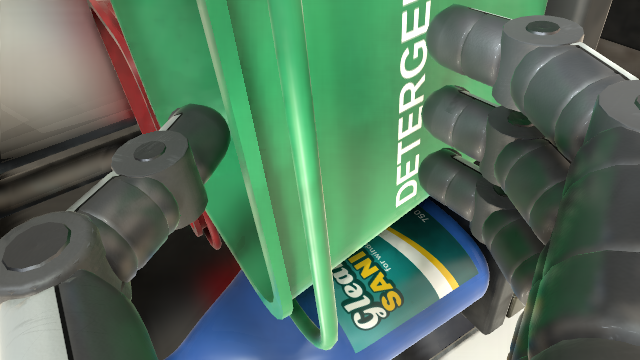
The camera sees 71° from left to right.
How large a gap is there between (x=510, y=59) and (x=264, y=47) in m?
0.054

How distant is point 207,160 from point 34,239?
0.045 meters

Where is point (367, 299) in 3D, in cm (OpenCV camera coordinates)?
(2.6, 6.4, 24.1)

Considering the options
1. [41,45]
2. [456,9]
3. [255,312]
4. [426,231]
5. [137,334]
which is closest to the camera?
[137,334]

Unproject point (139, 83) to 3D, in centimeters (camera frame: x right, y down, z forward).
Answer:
(-10.7, -5.7, 26.6)

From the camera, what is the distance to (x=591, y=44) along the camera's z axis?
17.4cm

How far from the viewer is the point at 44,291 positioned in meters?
0.079

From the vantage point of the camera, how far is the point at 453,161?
137mm

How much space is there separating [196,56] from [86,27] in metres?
0.199

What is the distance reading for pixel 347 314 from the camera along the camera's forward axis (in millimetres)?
236

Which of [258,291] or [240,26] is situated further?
[258,291]

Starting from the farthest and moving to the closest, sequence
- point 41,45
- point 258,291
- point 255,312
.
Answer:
point 41,45 > point 255,312 > point 258,291

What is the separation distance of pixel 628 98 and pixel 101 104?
435mm

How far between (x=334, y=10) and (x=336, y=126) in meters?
0.033

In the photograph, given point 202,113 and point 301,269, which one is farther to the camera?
point 301,269

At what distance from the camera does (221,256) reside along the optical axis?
479mm

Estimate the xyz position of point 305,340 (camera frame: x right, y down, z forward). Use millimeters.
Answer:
(-7, 83, 231)

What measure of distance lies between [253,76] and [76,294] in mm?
57

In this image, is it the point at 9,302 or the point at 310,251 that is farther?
the point at 310,251

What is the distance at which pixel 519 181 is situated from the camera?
10.1cm

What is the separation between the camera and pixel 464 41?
0.106m

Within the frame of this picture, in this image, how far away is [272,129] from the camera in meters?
0.114

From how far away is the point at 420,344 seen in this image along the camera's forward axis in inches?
15.17
